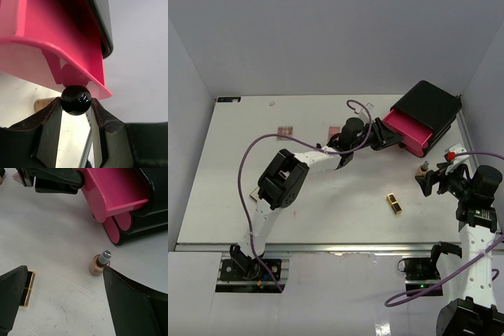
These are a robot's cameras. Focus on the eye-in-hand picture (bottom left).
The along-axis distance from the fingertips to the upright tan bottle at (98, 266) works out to 0.075 metres.
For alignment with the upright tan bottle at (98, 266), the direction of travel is right.
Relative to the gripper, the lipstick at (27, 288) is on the left.
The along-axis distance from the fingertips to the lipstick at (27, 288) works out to 0.043 metres.
